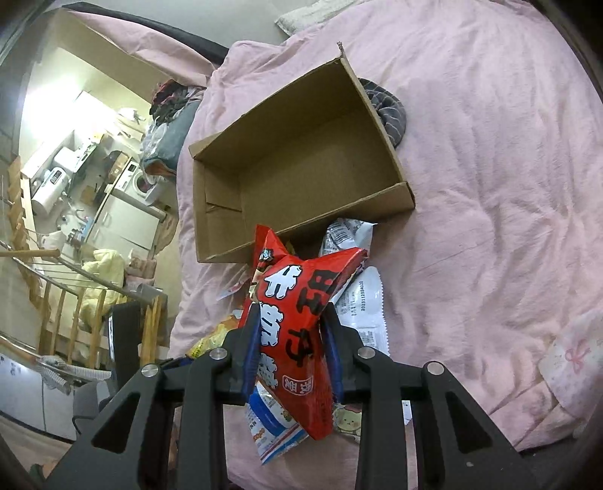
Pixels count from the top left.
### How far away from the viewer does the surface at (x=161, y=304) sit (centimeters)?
142.3 cm

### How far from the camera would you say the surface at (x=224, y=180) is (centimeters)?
38.8 cm

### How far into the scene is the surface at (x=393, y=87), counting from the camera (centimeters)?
32.1 cm

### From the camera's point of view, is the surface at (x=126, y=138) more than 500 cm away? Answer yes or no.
no

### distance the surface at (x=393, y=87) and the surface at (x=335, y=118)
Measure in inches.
6.2 in

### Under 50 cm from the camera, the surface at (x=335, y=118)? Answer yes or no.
yes

